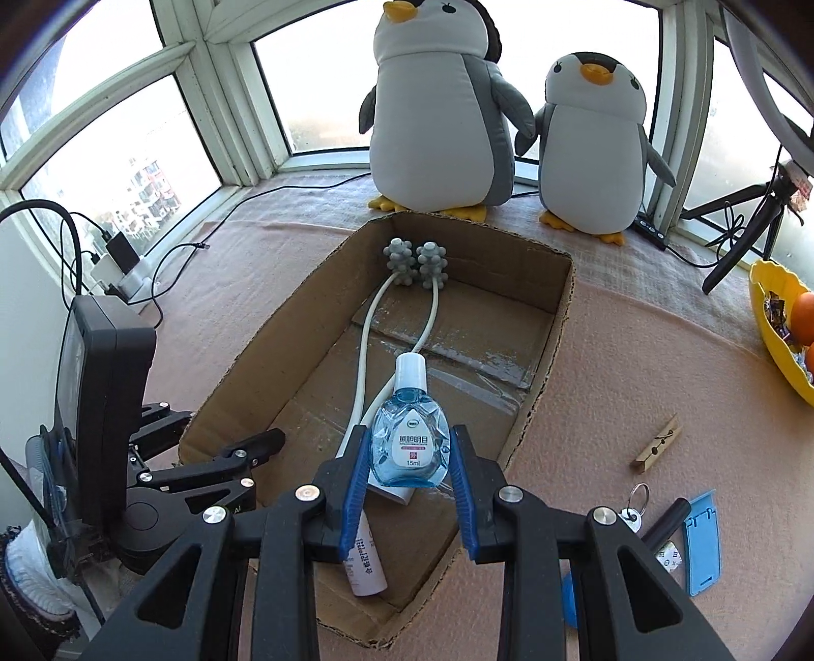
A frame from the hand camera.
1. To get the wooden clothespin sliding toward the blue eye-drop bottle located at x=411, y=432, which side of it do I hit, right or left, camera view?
right
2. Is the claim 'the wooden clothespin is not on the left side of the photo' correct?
yes
